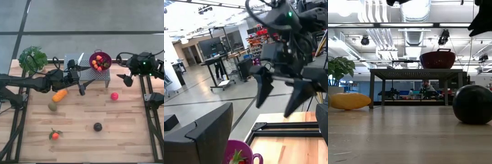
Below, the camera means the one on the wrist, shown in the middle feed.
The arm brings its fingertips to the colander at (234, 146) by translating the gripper 7.5 centimetres left, 19.9 centimetres down and 17.4 centimetres forward.
